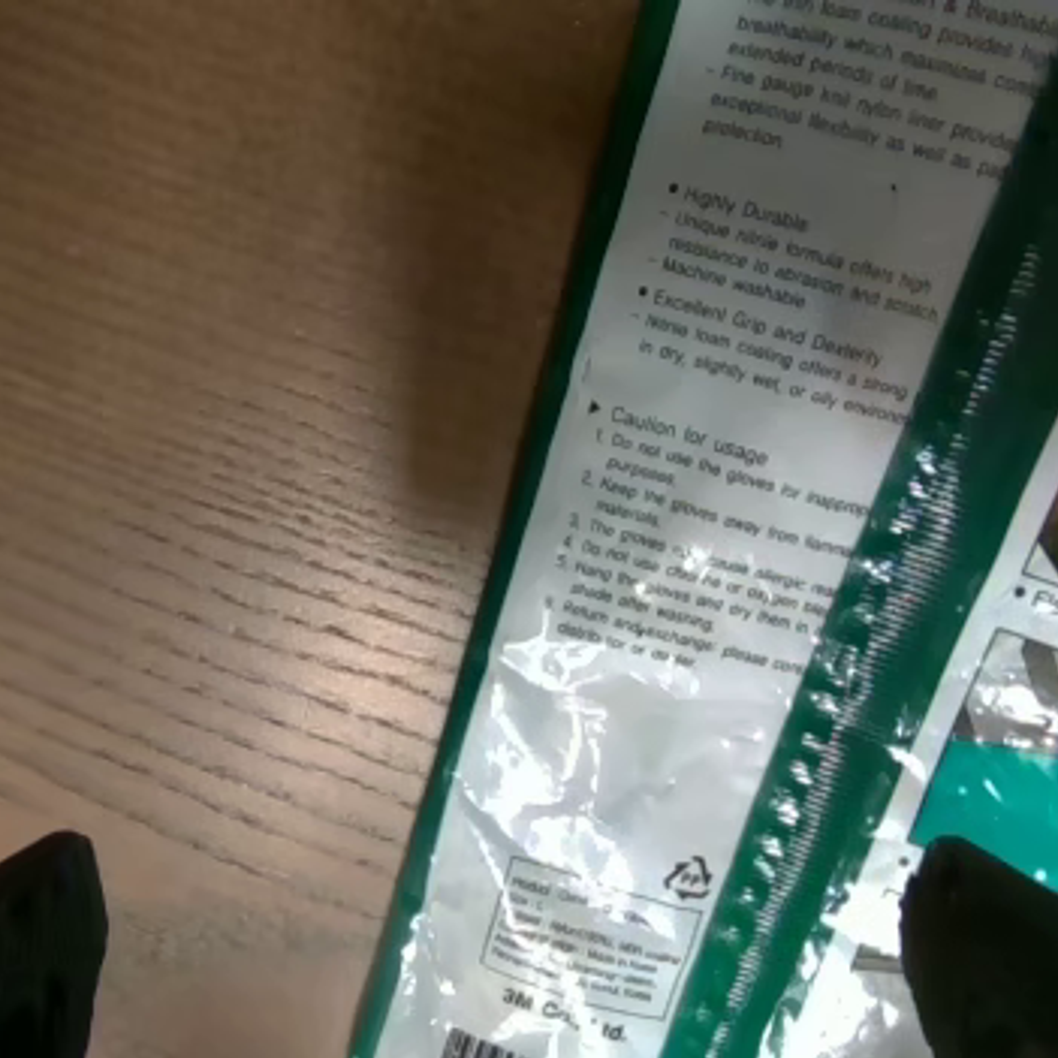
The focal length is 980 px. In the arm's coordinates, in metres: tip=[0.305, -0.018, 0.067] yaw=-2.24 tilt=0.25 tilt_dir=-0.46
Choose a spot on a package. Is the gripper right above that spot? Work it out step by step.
Package: pixel (987, 456)
Where the gripper would land: (513, 665)
Error right in the image ≈ 0.069 m
Error up in the image ≈ 0.037 m
Image right, in the arm's axes = (cos(yaw), sin(yaw)) = (cos(-2.24), sin(-2.24)) = (-0.620, -0.784)
Image up, in the arm's axes = (-sin(yaw), cos(yaw)) = (0.784, -0.620)
Move = error right × image right + error up × image up = 0.069 × (-0.620, -0.784) + 0.037 × (0.784, -0.620) = (-0.014, -0.077) m
New position = tip + move = (0.305, -0.018) + (-0.014, -0.077) = (0.291, -0.095) m
Distance to move = √((-0.014)² + (-0.077)²) = 0.078 m
Lined up (within 0.02 m)? 0.078 ≥ 0.02, so no
